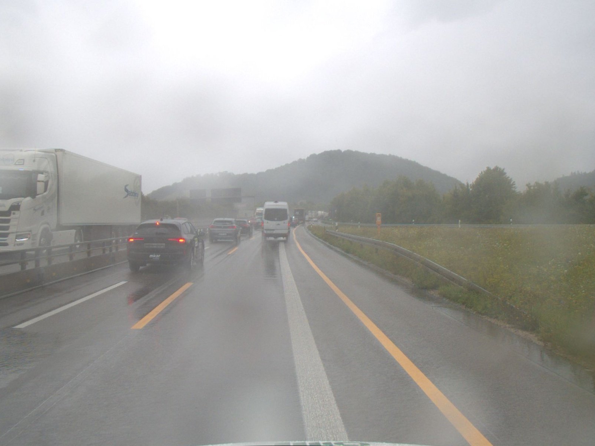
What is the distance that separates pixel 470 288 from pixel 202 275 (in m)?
7.36

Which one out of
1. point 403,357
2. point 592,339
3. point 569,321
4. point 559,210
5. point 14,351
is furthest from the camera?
point 559,210

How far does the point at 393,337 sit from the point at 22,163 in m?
18.4

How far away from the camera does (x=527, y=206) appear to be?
6542 cm

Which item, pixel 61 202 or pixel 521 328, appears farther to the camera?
pixel 61 202

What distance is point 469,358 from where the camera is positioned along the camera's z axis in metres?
6.83

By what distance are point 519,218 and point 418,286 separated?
56263 millimetres

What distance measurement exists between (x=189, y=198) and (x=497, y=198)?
6217 cm

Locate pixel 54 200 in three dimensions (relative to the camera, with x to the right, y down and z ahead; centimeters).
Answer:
(-940, -83, 2315)

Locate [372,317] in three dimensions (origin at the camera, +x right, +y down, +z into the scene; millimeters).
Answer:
(1184, 1431, 9507)

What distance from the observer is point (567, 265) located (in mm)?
19746

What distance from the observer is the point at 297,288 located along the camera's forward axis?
42.6 ft

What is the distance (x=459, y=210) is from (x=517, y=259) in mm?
56799

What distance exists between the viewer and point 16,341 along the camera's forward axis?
11.1 m

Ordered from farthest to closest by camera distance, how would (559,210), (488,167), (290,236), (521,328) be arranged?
(488,167), (559,210), (290,236), (521,328)

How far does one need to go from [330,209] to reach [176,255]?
131 ft

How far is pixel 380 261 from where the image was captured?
835 inches

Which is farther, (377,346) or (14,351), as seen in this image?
(14,351)

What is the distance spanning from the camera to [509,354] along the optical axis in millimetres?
6995

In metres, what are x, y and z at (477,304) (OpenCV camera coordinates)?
(3.34, 1.44, 11.19)

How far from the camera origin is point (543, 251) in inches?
917

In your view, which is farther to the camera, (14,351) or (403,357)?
(14,351)

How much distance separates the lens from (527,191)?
66657mm
